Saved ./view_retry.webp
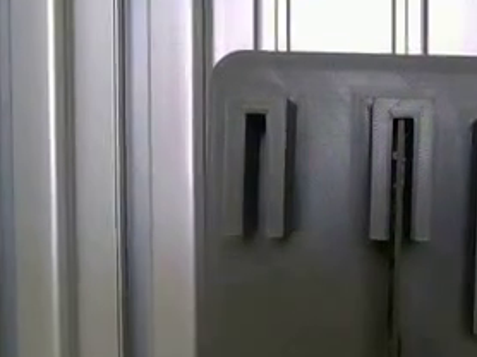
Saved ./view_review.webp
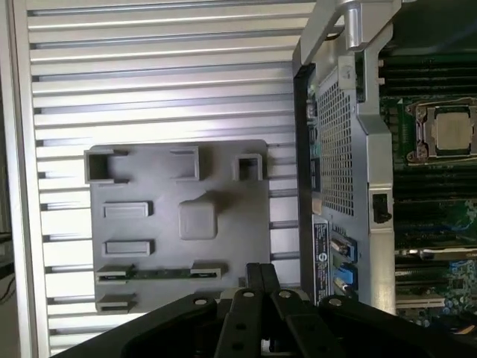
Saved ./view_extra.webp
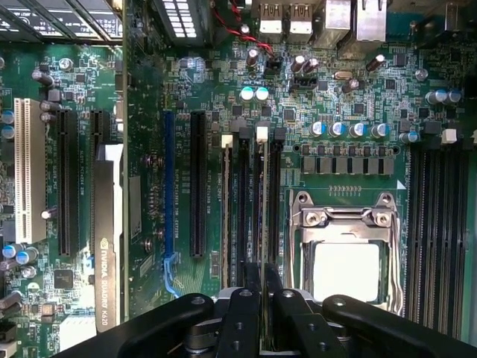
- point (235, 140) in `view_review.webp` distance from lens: 36 cm
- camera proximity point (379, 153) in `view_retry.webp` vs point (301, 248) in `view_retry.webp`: point (379, 153) in `view_retry.webp`
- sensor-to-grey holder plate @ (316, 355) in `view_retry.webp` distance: 19 cm
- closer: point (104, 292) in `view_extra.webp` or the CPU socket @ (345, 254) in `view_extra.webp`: point (104, 292) in `view_extra.webp`
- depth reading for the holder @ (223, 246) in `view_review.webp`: 36 cm
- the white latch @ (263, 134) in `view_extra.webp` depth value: 17 cm
